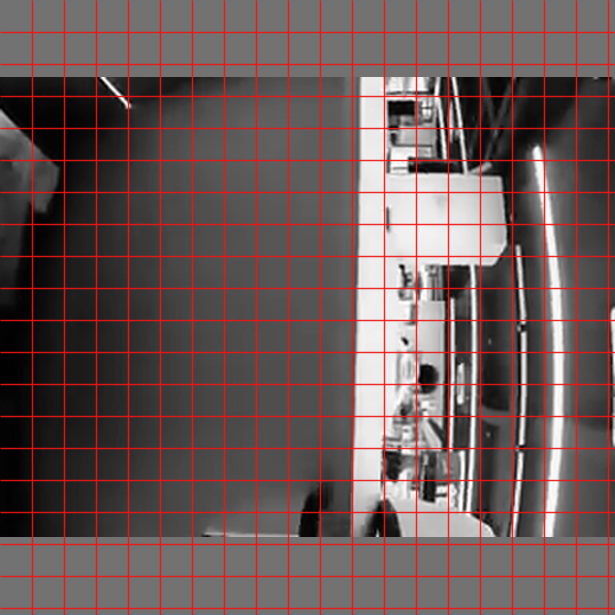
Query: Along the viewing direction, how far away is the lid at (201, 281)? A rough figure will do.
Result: ~16 centimetres
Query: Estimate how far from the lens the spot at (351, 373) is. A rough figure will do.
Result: ~10 centimetres
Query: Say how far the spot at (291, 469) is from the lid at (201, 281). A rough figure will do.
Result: ~8 centimetres
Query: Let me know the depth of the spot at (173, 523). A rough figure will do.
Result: ~14 centimetres
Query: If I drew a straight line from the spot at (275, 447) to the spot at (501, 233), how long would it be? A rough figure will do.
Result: ~565 centimetres
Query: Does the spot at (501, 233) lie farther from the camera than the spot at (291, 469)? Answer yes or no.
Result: Yes
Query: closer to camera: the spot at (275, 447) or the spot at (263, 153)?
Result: The spot at (275, 447)
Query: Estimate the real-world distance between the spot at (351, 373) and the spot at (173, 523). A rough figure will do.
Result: ~10 centimetres
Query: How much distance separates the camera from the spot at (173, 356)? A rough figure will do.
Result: ~16 centimetres
